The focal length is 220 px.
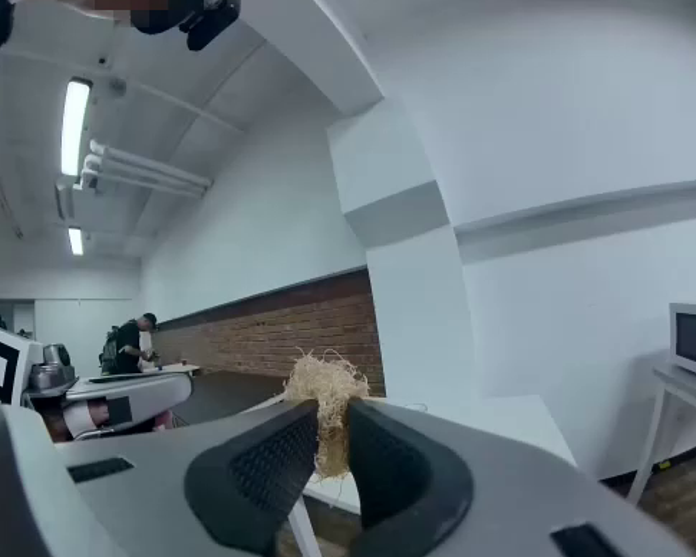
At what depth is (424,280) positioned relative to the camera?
0.87 meters

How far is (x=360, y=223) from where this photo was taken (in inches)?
36.34

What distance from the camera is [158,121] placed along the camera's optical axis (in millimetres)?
1337

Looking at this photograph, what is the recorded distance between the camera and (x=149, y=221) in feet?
8.59

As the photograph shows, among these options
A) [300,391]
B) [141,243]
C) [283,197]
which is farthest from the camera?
[141,243]

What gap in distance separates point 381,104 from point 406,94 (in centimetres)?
25.8

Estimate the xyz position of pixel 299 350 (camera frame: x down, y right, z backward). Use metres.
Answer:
(0.495, -0.331, -1.406)

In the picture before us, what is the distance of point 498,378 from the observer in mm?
805

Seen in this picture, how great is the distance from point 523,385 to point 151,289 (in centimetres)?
463.6

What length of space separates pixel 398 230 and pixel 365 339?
0.62 meters

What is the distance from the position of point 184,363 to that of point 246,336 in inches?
60.58

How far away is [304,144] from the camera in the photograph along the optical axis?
1323 mm

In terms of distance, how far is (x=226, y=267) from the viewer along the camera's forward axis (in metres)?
1.67

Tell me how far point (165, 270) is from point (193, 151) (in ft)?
5.63

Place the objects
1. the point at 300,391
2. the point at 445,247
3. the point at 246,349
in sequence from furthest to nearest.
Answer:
1. the point at 246,349
2. the point at 445,247
3. the point at 300,391

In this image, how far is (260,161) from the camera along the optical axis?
1.55m

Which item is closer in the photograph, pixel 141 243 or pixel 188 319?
pixel 188 319

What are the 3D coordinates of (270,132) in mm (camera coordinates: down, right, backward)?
(-1195, -611, -1529)

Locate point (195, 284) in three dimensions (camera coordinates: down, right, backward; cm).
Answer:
(5.3, -158.0, -196.0)

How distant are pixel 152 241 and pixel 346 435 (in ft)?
14.77

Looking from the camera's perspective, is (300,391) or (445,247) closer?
(300,391)

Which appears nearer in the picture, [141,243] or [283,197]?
[283,197]

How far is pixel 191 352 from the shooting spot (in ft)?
7.40
